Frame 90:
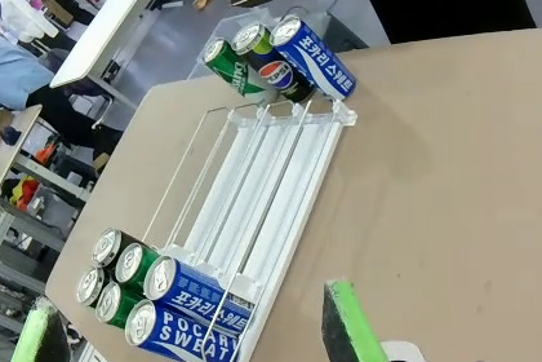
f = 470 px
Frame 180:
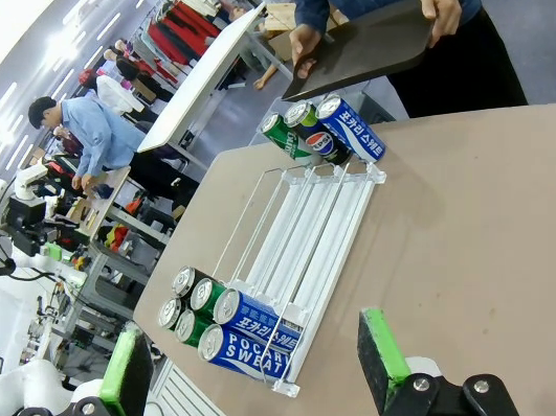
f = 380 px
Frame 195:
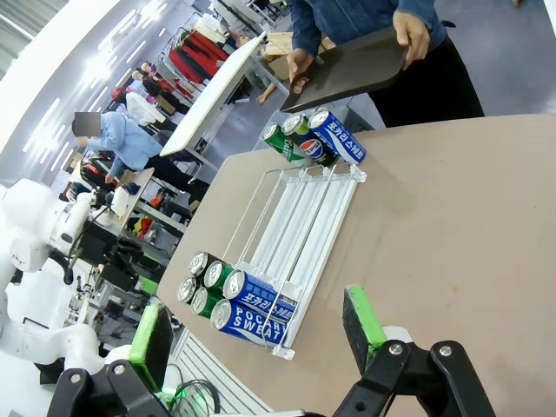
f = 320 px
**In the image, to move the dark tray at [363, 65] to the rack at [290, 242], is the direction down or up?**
down

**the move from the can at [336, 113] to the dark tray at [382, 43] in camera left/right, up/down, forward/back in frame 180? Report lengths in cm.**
right 11.8 centimetres, up 19.1 centimetres, forward 11.5 centimetres

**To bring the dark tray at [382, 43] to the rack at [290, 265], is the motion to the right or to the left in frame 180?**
left

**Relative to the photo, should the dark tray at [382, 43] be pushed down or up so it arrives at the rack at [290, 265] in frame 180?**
down

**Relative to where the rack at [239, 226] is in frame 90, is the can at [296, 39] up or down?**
up

